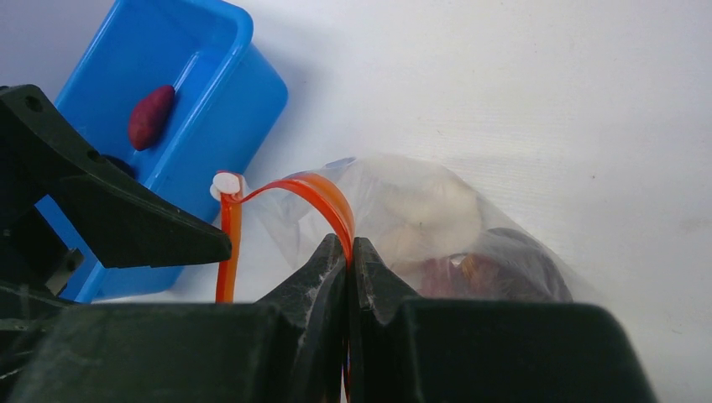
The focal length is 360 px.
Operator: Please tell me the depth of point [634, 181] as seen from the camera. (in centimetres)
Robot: Roughly 29.4 cm.
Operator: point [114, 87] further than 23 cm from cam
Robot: yes
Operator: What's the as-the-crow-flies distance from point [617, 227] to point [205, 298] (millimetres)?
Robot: About 455 mm, straight-line.
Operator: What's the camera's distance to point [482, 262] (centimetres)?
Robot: Estimated at 32.1 cm.
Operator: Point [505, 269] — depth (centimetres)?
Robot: I'd say 31.3 cm.
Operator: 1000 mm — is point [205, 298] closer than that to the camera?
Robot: yes
